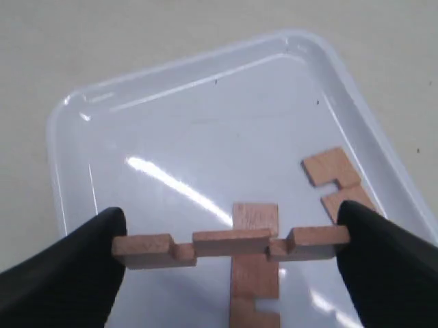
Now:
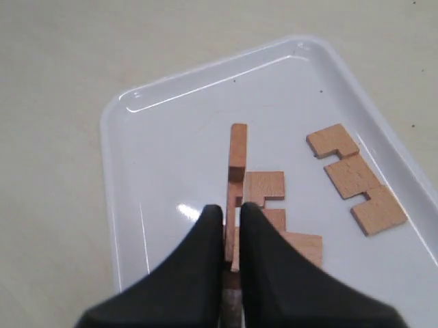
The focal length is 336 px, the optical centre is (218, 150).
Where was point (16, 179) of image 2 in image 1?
out of view
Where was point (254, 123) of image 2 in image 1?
[239, 139]
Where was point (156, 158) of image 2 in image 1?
[122, 181]
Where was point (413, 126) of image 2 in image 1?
[418, 150]
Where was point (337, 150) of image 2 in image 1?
[336, 180]
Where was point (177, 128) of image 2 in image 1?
[148, 141]
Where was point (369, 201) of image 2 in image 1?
hidden
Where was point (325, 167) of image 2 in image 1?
[322, 198]
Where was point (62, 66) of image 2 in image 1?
out of view
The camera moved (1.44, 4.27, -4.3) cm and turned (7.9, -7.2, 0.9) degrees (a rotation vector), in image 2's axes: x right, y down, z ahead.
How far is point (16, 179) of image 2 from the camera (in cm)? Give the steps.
Same point in image 1: out of view, so can't triangulate
Depth ≈ 26.6 cm
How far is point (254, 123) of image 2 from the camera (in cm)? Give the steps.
Same point in image 1: (239, 139)
Lens distortion: small
With the camera's turn undone = (239, 139) rotated by (-7.9, 7.2, -0.9) degrees = (282, 185)
Disparity in y = 185 - 123 = 62 px
Pixels from centre = 185 - 150 = 35 px
Depth = (focal length · move down - pixels from centre · move ahead) / disparity = (336 · 4.27 - 35 · (-4.3)) / 62 = (1434.72 - (-150.5)) / 62 = 1585.22 / 62 = 25.6 cm
